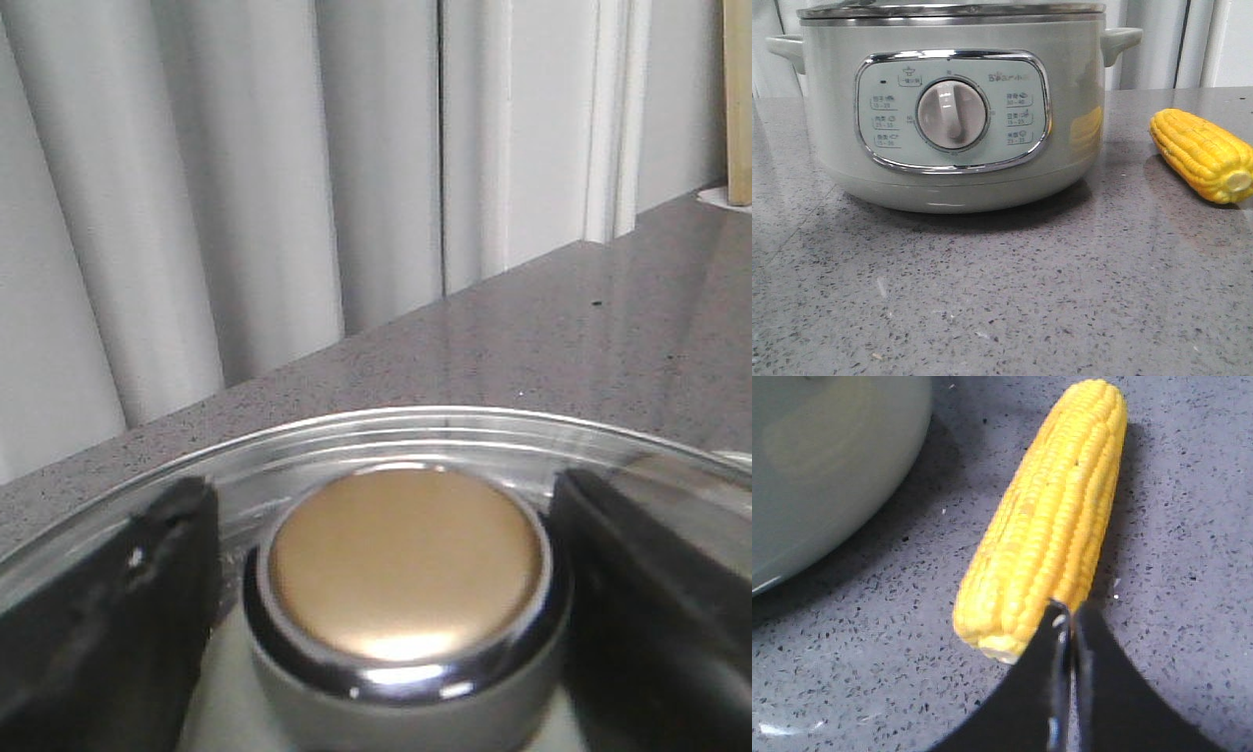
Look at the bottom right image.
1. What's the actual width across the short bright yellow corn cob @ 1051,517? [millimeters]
Around 49 millimeters across.
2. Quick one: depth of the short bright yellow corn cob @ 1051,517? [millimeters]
Close to 197 millimeters.
